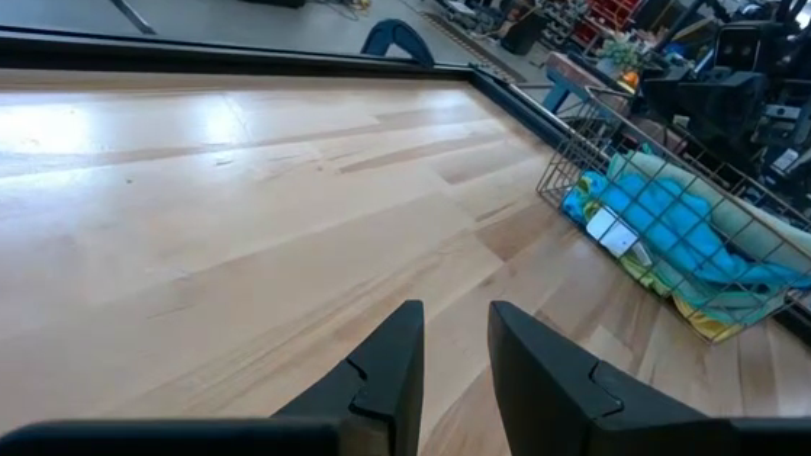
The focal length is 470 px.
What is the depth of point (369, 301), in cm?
27.9
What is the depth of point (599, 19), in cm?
449.8
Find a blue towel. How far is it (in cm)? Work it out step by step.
Pixel: (663, 211)
Endpoints: (676, 267), (707, 203)
Size in the image = sqrt((707 - 676)^2 + (267 - 203)^2) = 71 px
True size: about 6.8 cm
Distance = focal length * true size / size in the image = 470 * 6.8 / 71 = 45.0 cm
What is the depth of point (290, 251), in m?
0.277
